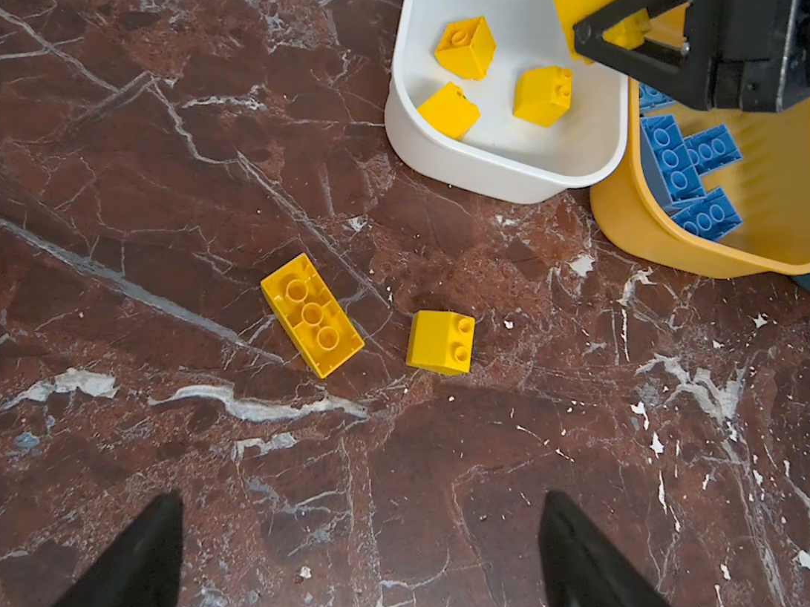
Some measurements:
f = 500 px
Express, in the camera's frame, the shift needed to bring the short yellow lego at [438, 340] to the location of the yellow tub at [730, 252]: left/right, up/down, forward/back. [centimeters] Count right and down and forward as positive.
+19.1, -5.0, +1.7
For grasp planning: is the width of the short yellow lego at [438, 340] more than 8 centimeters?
no
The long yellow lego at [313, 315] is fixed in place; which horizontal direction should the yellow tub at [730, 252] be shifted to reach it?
left
